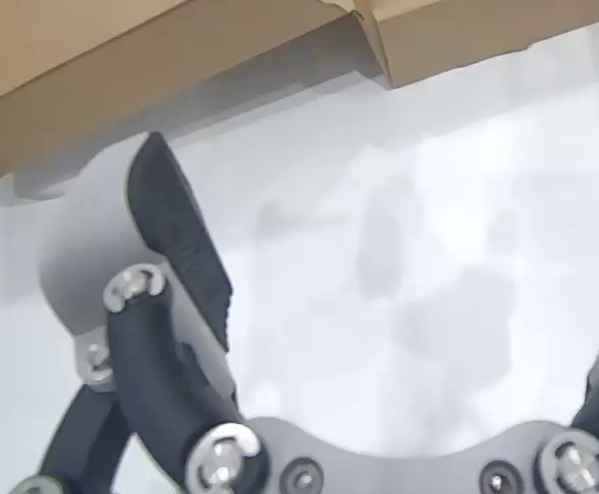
**Which would the camera see as farther away: the spot at pixel (481, 435) or the spot at pixel (194, 93)?**
the spot at pixel (194, 93)

**Find the depth of the spot at pixel (312, 492).**
about 68 mm

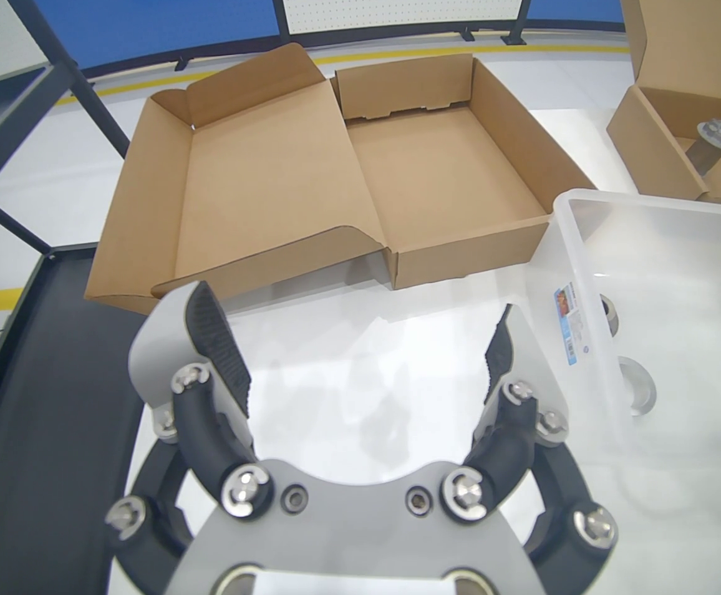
**Which would the camera see as farther away: the spot at pixel (608, 433) or the spot at pixel (646, 504)?**
the spot at pixel (646, 504)

**Find the depth of the spot at pixel (462, 410).**
about 247 mm

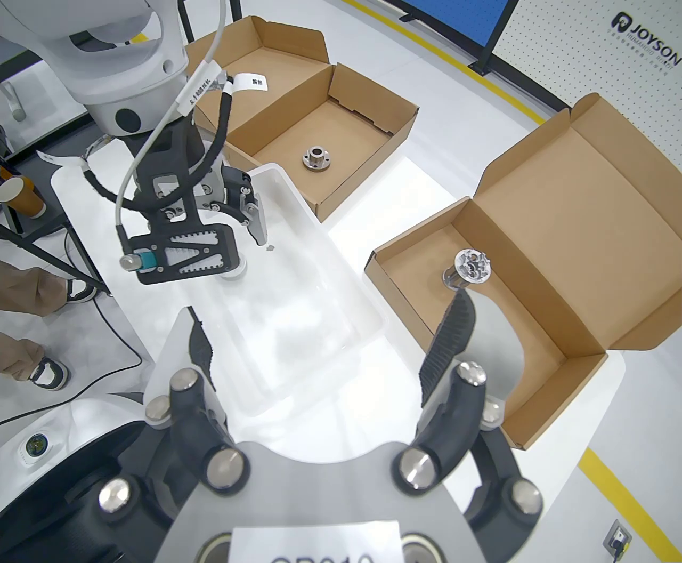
**Which would the camera see as farther away: the spot at pixel (291, 253) or the spot at pixel (122, 99)?**
the spot at pixel (291, 253)

**Find the depth of the spot at pixel (570, 385).**
about 336 mm

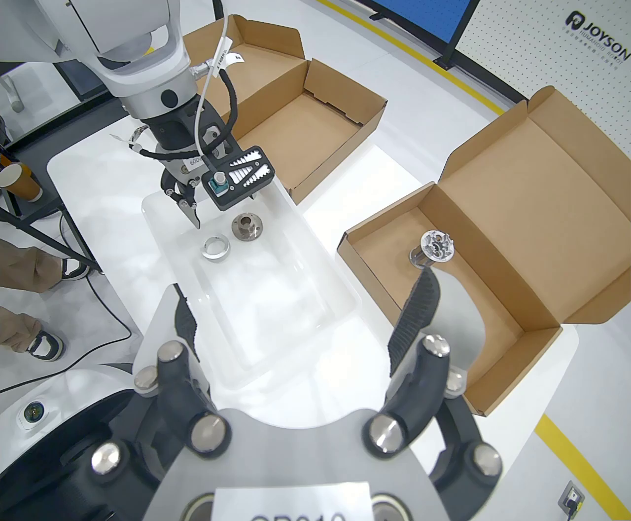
**Which would the camera see as farther away: the spot at pixel (369, 168) or the spot at pixel (157, 51)?**
the spot at pixel (369, 168)

**Find the depth of the spot at pixel (446, 496).**
about 52 mm

